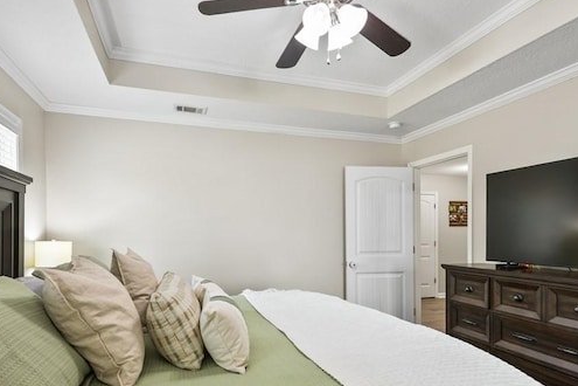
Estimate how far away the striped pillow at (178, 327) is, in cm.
121.9
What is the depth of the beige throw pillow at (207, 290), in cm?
189.1
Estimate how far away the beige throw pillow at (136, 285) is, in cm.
163.8
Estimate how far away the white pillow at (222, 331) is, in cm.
122.2
